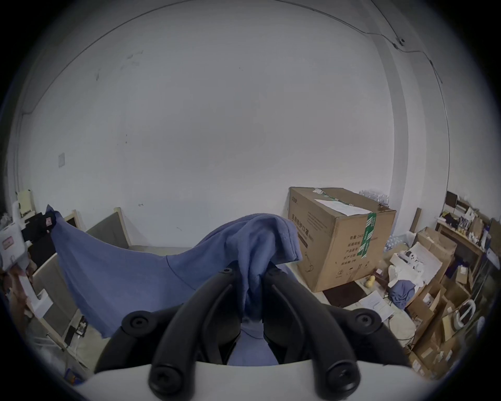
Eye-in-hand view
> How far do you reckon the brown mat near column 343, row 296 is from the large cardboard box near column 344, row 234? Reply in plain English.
The distance separating the brown mat near column 343, row 296 and the large cardboard box near column 344, row 234 is roughly 42.1 cm.
